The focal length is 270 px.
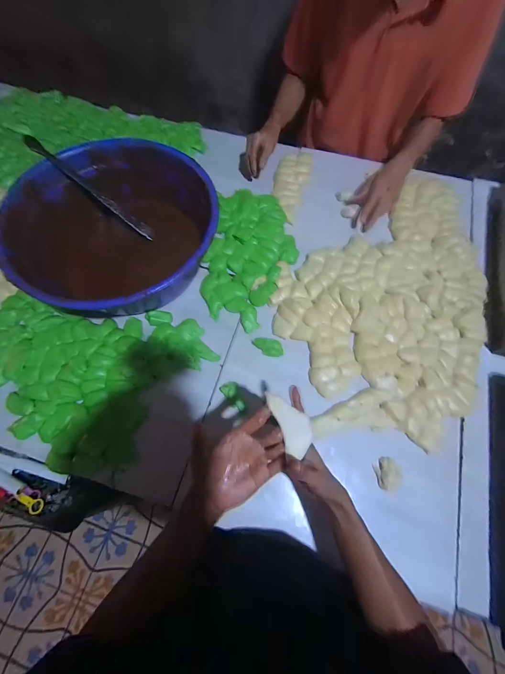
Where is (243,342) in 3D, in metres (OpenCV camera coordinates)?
(-0.021, 0.013, 0.590)

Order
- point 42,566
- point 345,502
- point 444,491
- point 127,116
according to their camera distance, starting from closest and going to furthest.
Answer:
point 345,502
point 444,491
point 127,116
point 42,566

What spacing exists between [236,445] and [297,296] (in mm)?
370

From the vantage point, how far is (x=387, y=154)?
790mm

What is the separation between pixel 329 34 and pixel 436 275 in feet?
2.10

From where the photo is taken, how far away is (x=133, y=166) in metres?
0.64

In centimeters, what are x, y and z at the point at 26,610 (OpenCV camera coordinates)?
(-93.8, 113.5, 110.8)

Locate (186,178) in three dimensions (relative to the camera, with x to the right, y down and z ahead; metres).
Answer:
(-0.164, -0.394, 0.664)

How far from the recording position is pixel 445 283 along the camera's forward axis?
0.62 meters

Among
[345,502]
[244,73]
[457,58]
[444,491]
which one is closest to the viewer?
[345,502]

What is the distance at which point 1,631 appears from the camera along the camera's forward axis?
108.7cm

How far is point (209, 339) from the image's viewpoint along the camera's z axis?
588 millimetres

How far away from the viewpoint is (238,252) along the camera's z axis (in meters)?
0.66

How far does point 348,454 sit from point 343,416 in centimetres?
7.1

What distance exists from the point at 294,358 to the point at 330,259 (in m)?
0.27

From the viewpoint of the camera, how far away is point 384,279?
24.38 inches

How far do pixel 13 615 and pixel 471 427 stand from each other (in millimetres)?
1820

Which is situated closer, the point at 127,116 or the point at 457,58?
the point at 457,58

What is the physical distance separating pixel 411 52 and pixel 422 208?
1.098ft

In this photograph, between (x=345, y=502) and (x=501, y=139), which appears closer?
(x=345, y=502)

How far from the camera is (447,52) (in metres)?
0.59

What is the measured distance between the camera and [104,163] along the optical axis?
2.047 ft

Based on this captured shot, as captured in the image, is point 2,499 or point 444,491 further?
point 2,499
